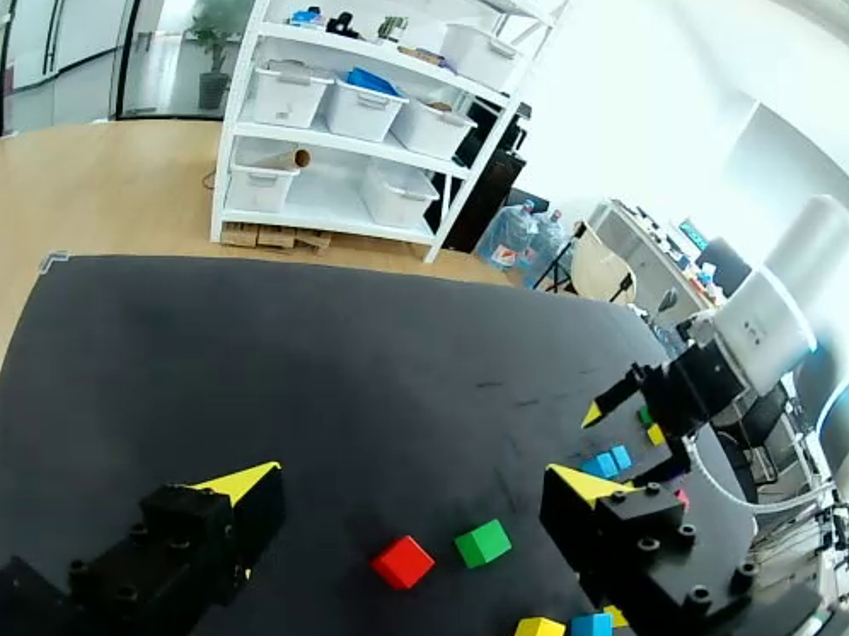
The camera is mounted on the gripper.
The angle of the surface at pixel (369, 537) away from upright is 90°.
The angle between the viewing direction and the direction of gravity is 52°.
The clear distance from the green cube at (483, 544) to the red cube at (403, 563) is 3.7 centimetres.
